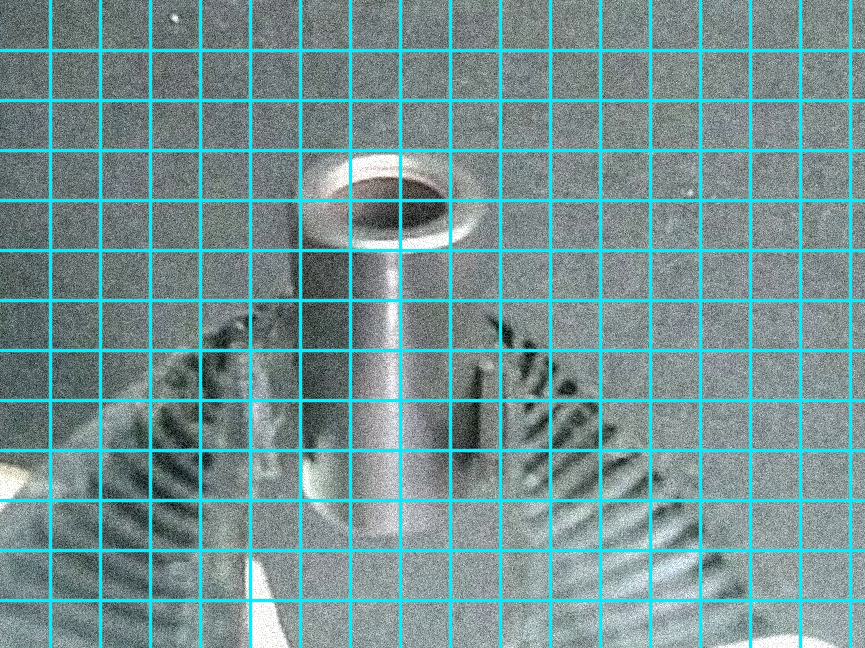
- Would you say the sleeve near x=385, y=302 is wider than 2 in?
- no
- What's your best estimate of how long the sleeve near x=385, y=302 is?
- about 1.6 in
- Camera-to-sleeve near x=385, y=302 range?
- about 4.4 in
